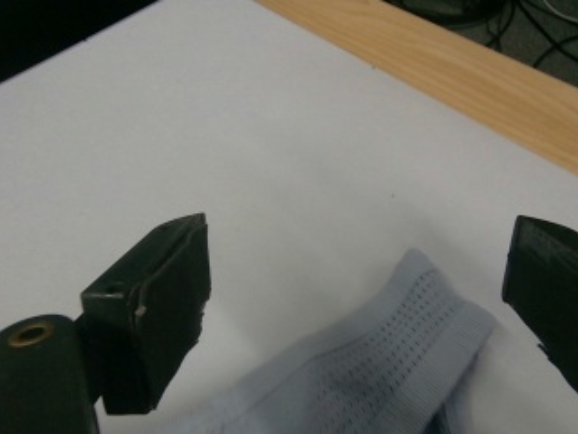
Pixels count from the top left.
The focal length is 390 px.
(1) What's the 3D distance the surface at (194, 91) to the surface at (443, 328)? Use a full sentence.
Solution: A straight line from the surface at (194, 91) to the surface at (443, 328) would be 0.225 metres long.
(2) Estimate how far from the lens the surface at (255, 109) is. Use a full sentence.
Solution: Seen from the camera, the surface at (255, 109) lies at a depth of 0.264 metres.
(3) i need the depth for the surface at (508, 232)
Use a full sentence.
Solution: Along the camera's viewing axis, the surface at (508, 232) is 0.194 metres out.
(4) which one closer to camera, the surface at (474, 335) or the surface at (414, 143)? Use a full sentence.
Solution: Comparing the surface at (474, 335) and the surface at (414, 143), the smaller distance from the camera belongs to the surface at (474, 335).
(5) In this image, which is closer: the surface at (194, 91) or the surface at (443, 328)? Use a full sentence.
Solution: Between the surface at (443, 328) and the surface at (194, 91), the nearer to the camera turns out to be the surface at (443, 328).
